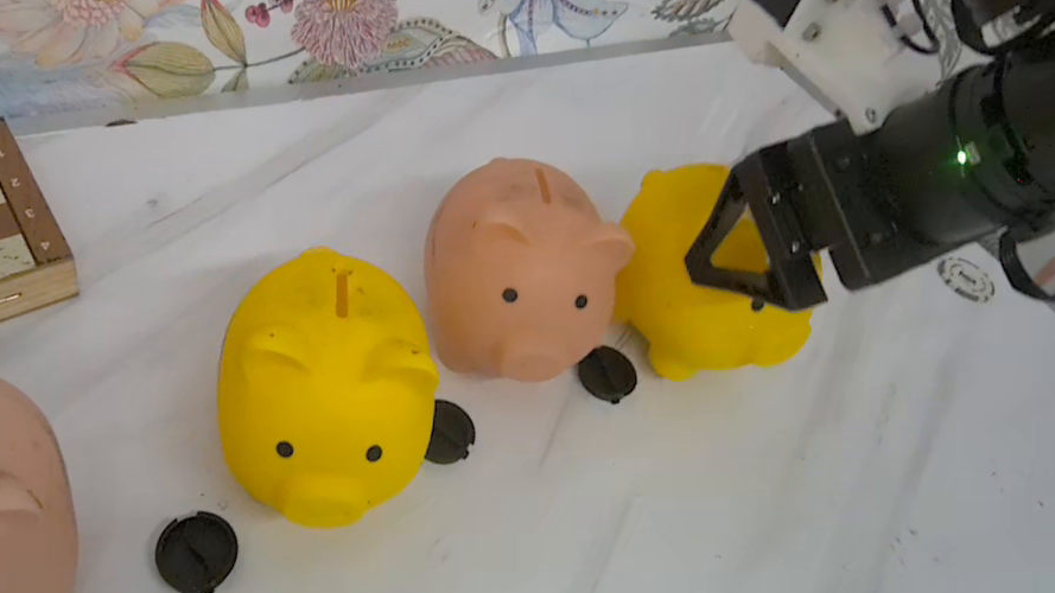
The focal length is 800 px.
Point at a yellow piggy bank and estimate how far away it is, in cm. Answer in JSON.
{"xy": [325, 363], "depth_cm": 32.0}
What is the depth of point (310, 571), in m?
0.367
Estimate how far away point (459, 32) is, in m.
0.691
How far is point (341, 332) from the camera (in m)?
0.330
